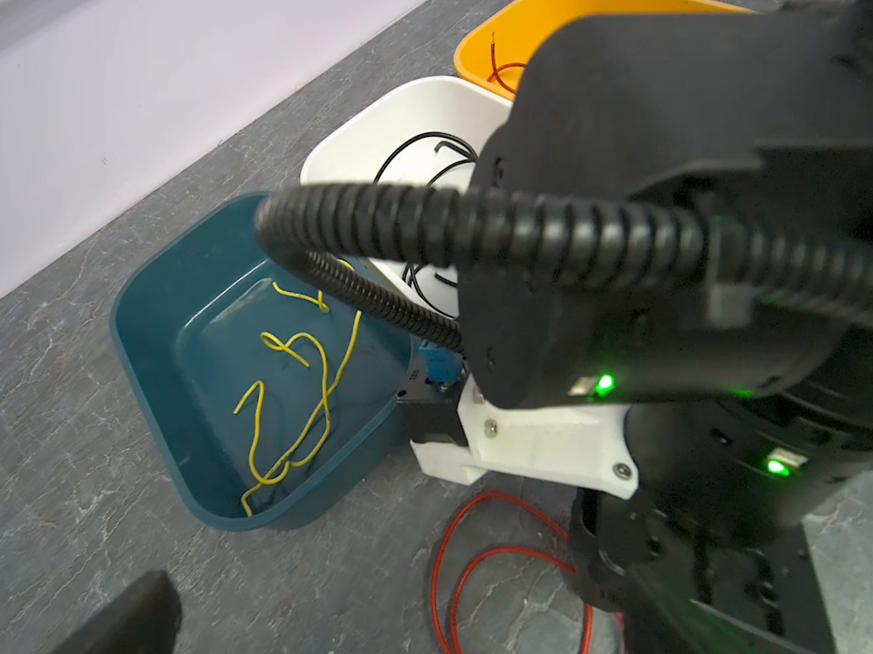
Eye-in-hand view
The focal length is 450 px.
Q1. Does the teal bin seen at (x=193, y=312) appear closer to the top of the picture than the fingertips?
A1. yes

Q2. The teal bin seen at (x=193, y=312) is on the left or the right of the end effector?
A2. left

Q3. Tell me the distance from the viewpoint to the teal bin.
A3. 39.9 centimetres

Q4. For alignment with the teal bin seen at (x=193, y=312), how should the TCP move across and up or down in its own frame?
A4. left 17.1 centimetres, down 6.8 centimetres

